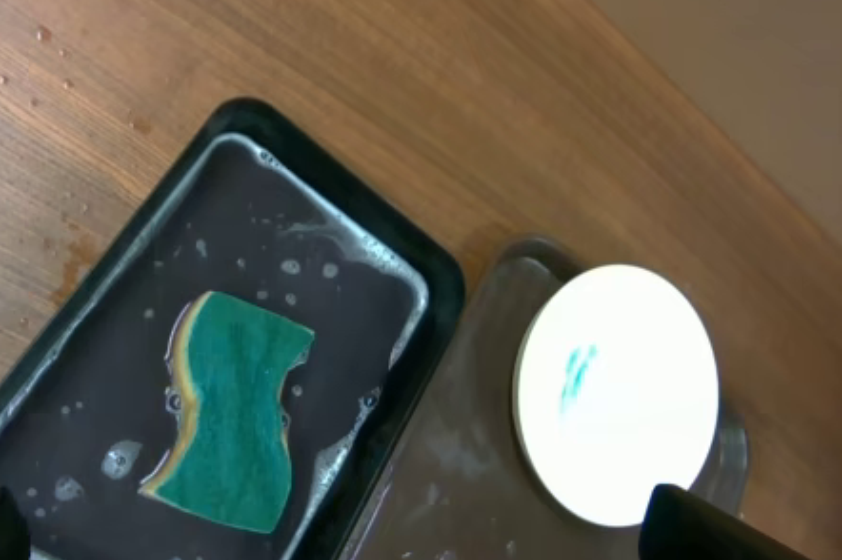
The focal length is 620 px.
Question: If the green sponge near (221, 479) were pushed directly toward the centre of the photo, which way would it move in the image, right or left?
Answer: Right.

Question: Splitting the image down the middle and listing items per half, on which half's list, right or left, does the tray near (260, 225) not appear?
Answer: Right.

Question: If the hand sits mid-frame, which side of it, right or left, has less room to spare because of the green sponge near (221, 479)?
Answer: Left.

